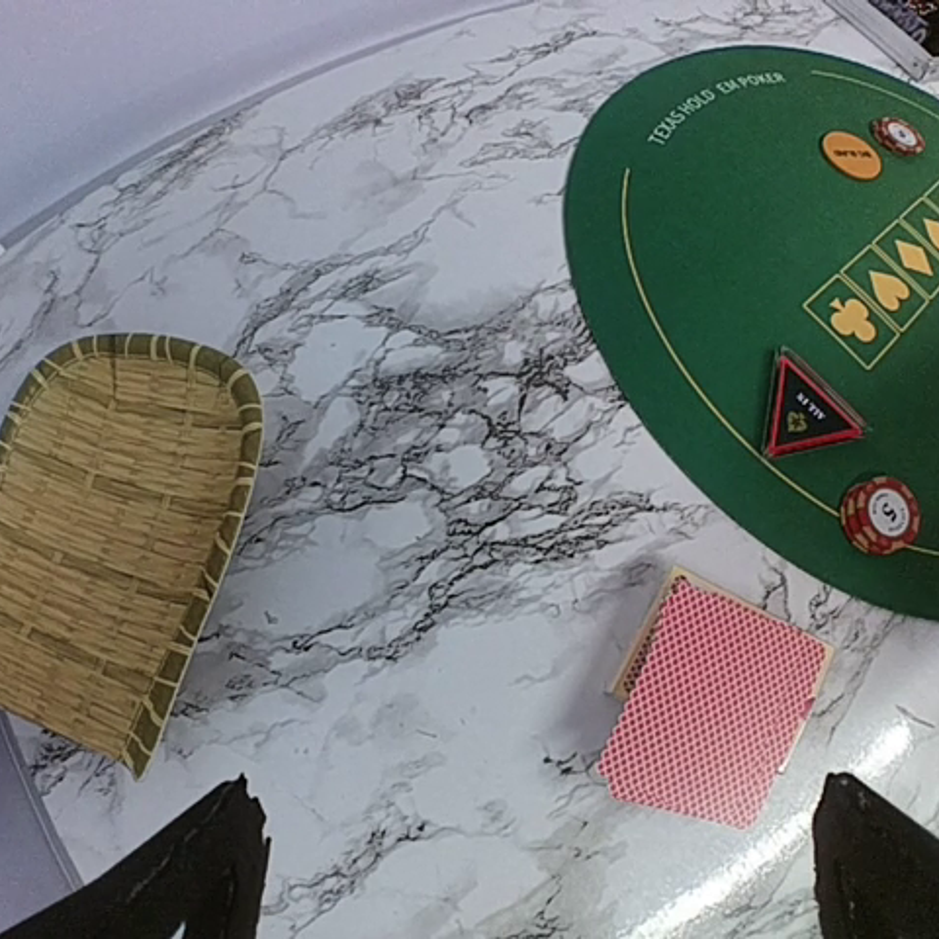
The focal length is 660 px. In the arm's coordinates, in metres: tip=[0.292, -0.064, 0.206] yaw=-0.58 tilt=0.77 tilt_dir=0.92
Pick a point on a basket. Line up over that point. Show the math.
Basket: pixel (116, 488)
Spot straight below the gripper: (511, 747)
Error right in the image ≈ -0.210 m
Error up in the image ≈ 0.122 m
Image right, in the arm's axes = (cos(yaw), sin(yaw)) = (cos(-0.58), sin(-0.58)) = (0.836, -0.548)
Image up, in the arm's axes = (-sin(yaw), cos(yaw)) = (0.548, 0.836)
Move = error right * image right + error up * image up = -0.210 * (0.836, -0.548) + 0.122 * (0.548, 0.836) = (-0.109, 0.217) m
Goal = tip + move = (0.292, -0.064) + (-0.109, 0.217) = (0.183, 0.153) m
Distance to move = sqrt((-0.109)^2 + 0.217^2) = 0.243 m
Lined up to begin with (within 0.02 m)? 0.243 >= 0.02, so no
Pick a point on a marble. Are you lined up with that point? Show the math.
Marble: pixel (468, 527)
Spot straight below the gripper: (511, 747)
Error right in the image ≈ -0.019 m
Error up in the image ≈ 0.104 m
Image right, in the arm's axes = (cos(yaw), sin(yaw)) = (cos(-0.58), sin(-0.58)) = (0.836, -0.548)
Image up, in the arm's axes = (-sin(yaw), cos(yaw)) = (0.548, 0.836)
Move = error right * image right + error up * image up = -0.019 * (0.836, -0.548) + 0.104 * (0.548, 0.836) = (0.041, 0.097) m
Goal = tip + move = (0.292, -0.064) + (0.041, 0.097) = (0.333, 0.033) m
Distance to move = sqrt(0.041^2 + 0.097^2) = 0.105 m
Lined up (within 0.02 m)? 0.105 >= 0.02, so no
